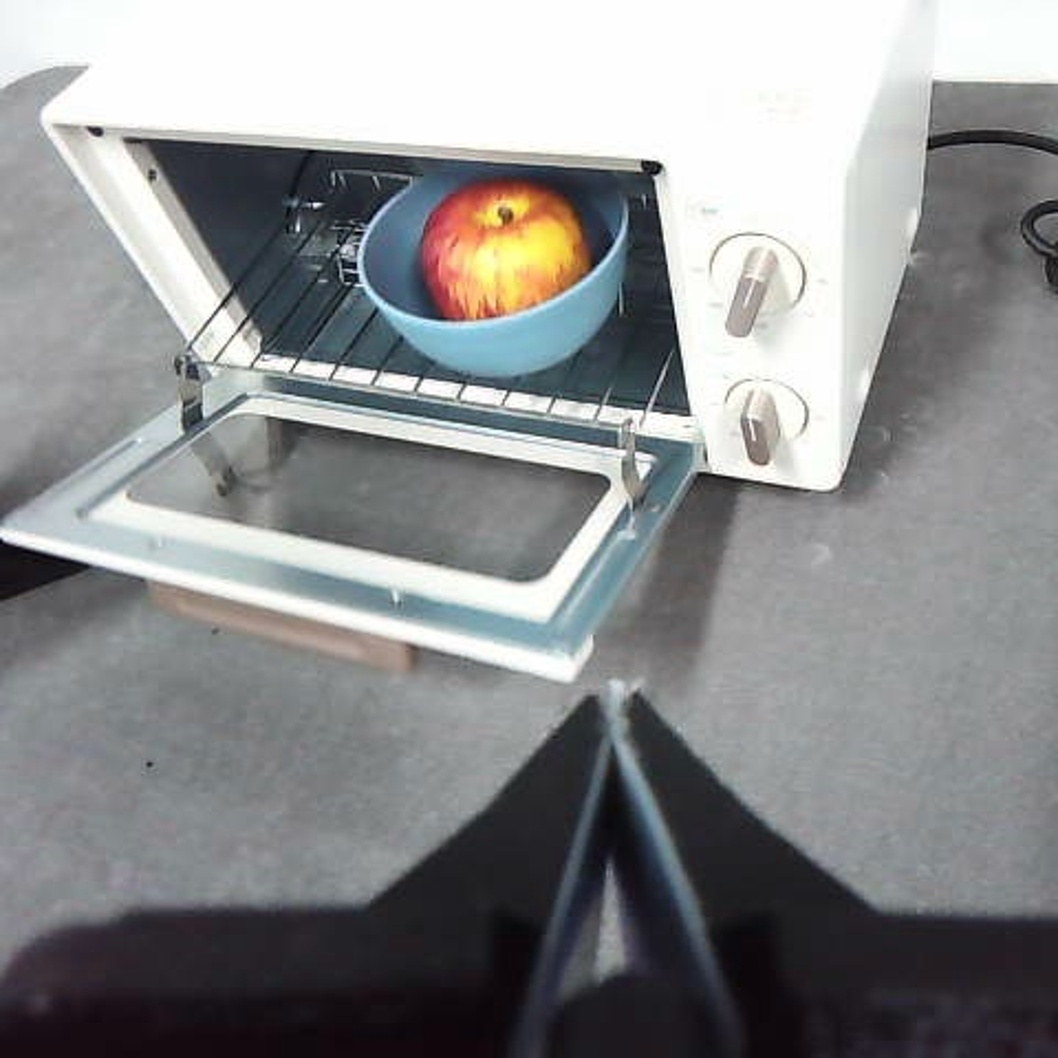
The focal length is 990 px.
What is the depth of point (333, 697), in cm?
47.9
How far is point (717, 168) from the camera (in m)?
0.35
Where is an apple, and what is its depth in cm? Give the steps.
Pixel: (503, 247)
Edges: (423, 270), (578, 219)
Apparent size = √((578 − 423)² + (270 − 219)²) = 163 px
Physical size ≈ 7.1 cm
Distance = focal length × physical size ÷ apparent size = 990 × 7.1 ÷ 163 = 43.1 cm
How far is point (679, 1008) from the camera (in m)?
0.08
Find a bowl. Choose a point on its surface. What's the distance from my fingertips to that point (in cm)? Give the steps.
Where the fingertips would meet: at (616, 717), depth ≈ 13.4 cm
Bowl: at (519, 342), depth ≈ 42.3 cm
Forward = object depth − fingertip depth = 42.3 − 13.4 = 28.9 cm
Right of the fingertips ≈ -4.2 cm
Down from the fingertips ≈ -10.4 cm
Total distance = √(forward² + right² + down²) = √(28.9² + (-4.2)² + (-10.4)²) = 31.0 cm
